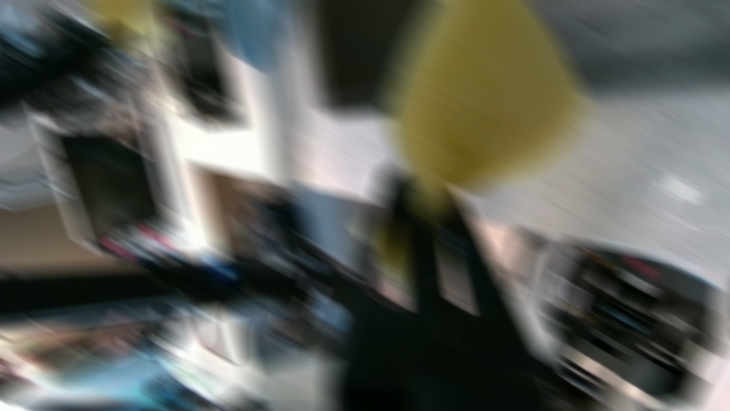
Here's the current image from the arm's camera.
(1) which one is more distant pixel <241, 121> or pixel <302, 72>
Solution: Pixel <241, 121>.
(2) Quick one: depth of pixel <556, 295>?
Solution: 103.8 cm.
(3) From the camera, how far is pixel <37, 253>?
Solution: 290.6 cm.
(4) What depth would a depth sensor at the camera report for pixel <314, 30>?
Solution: 50.5 cm.
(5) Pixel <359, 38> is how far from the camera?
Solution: 53.7 cm.
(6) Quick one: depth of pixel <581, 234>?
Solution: 28.1 cm.
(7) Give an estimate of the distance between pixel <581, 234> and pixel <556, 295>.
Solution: 85.7 cm.
